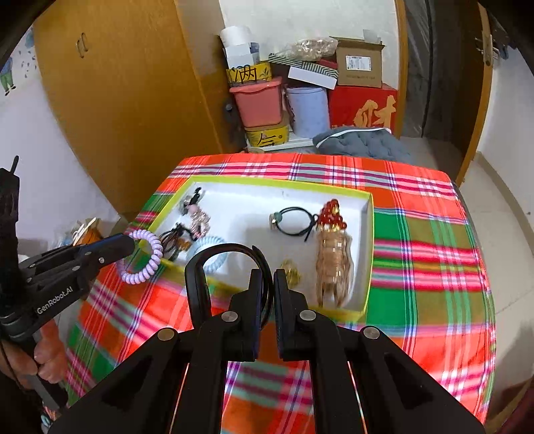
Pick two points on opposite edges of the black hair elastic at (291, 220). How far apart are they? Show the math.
Physical size ≈ 5.2 cm
Endpoints: (274, 213), (312, 229)
Size in the image = √((312 − 274)² + (229 − 213)²) = 41 px
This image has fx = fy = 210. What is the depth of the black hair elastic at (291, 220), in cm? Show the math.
Distance from the camera = focal length × physical size / size in the image = 210 × 5.2 / 41 = 26.6 cm
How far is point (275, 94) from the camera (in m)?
0.764
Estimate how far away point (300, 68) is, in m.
0.676
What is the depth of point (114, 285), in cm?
24.1
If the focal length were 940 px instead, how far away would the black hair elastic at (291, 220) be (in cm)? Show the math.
Distance from the camera = focal length × physical size / size in the image = 940 × 5.2 / 41 = 119.2 cm
